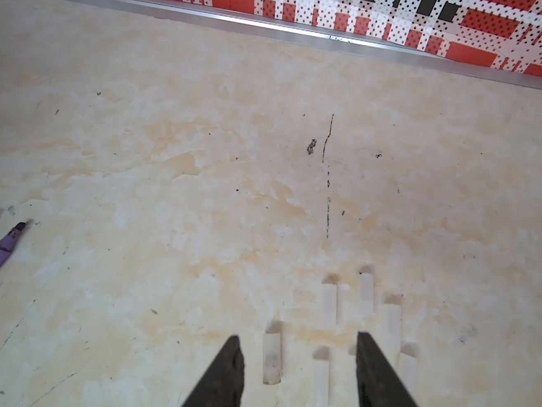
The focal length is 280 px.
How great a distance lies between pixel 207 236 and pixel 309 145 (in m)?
0.15

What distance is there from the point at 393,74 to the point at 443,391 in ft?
1.13

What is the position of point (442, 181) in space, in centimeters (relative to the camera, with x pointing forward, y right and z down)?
(30.4, 20.1, -2.4)

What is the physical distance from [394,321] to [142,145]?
1.054ft

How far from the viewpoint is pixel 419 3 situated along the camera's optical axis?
350mm

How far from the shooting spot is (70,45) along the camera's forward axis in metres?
0.39

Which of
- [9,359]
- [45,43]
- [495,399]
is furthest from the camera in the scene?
[45,43]

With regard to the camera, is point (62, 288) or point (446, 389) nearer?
point (446, 389)

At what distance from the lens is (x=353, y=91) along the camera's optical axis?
1.155 ft

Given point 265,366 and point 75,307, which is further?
point 75,307

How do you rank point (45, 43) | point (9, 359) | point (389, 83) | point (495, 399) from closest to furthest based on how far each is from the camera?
point (495, 399) < point (9, 359) < point (389, 83) < point (45, 43)

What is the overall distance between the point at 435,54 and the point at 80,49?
1.640 feet

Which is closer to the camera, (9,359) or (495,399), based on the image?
(495,399)

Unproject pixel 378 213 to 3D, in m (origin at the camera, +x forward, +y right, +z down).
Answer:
(0.294, 0.119, 0.010)

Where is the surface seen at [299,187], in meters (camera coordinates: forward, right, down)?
(0.308, 0.035, -0.017)

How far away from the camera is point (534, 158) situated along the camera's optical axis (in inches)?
12.18

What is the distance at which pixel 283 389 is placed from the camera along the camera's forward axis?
0.802ft

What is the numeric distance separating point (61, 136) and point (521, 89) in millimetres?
591

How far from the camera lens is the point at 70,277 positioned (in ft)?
0.94

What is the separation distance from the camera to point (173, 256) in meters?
0.29

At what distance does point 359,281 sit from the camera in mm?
269

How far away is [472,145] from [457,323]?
0.20m

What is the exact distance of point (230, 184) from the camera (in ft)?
1.03
